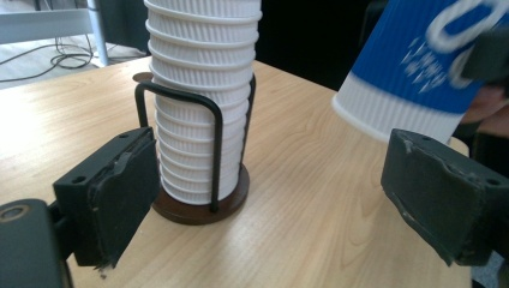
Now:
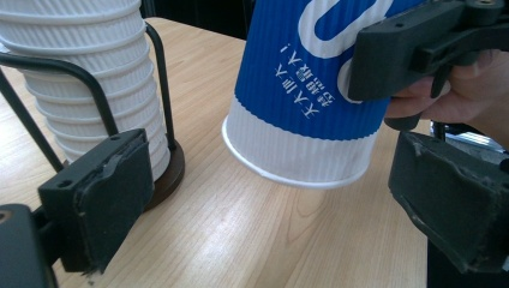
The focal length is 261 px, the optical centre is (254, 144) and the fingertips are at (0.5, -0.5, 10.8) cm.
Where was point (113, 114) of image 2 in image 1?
[219, 137]
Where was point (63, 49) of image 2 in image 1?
[203, 87]
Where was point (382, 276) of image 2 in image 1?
out of view
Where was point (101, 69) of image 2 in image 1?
[223, 102]
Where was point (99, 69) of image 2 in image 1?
[221, 102]
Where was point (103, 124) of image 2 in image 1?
[214, 144]
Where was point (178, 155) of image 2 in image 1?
[244, 176]
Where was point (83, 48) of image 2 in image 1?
[217, 87]
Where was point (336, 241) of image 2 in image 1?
[386, 272]
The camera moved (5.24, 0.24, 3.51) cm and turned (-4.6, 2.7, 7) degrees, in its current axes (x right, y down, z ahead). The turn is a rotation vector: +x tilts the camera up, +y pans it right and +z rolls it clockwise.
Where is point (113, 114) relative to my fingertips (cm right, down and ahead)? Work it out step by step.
Same point in image 1: (219, 137)
Lens distortion: small
With the camera's turn undone = (219, 137) rotated by (4.6, -2.7, -7) degrees = (204, 121)
Parallax in x = 204 − 113 = 91 px
Pixels from centre = 204 − 254 = -50 px
Depth = (focal length × move right − pixels from centre × move ahead) / parallax = (261 × 5.24 − (-50) × 3.51) / 91 = (1367.64 − (-175.5)) / 91 = 1543.14 / 91 = 17.0 cm
Right of the camera = (x − centre x) × depth / focal length = (113 − 254) × 17.0 / 261 = -9.2 cm
Down from the camera = (y − centre y) × depth / focal length = (114 − 144) × 17.0 / 261 = -2.0 cm
Offset = (right, down, depth) − fingertips = (-9.2, -2.0, 17.0) − (0.5, -0.5, 10.8) = (-9.7, -1.5, 6.2) cm
If I closed now, would that point be between the fingertips? no
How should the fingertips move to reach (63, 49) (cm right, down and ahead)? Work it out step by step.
Same point in image 1: (203, 87)
Lens distortion: small
With the camera's turn undone = (203, 87) rotated by (4.6, -2.7, -7) degrees = (181, 72)
Parallax in x = 181 − 63 = 118 px
Pixels from centre = 181 − 254 = -73 px
Depth = (focal length × move right − pixels from centre × move ahead) / parallax = (261 × 5.24 − (-73) × 3.51) / 118 = (1367.64 − (-256.23)) / 118 = 1623.87 / 118 = 13.8 cm
Right of the camera = (x − centre x) × depth / focal length = (63 − 254) × 13.8 / 261 = -10.1 cm
Down from the camera = (y − centre y) × depth / focal length = (49 − 144) × 13.8 / 261 = -5.0 cm
Offset = (right, down, depth) − fingertips = (-10.1, -5.0, 13.8) − (0.5, -0.5, 10.8) = (-10.6, -4.5, 3.0) cm
If I closed now, would that point be between the fingertips? no
